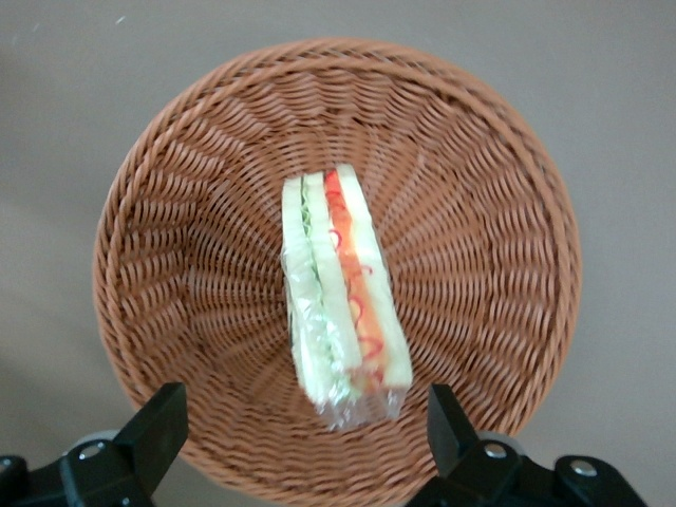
[INFO] the sandwich approach depth from fingertips (centimeters): 4.1
[INFO] in-plane offset from the gripper axis to the basket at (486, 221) (centimeters; count left and down as positive): [-11.3, -5.8]
[INFO] the sandwich alignment move from the tool axis (centimeters; positive means left and down): [-1.2, -3.0]
[INFO] axial distance tip to the basket (centimeters): 12.9
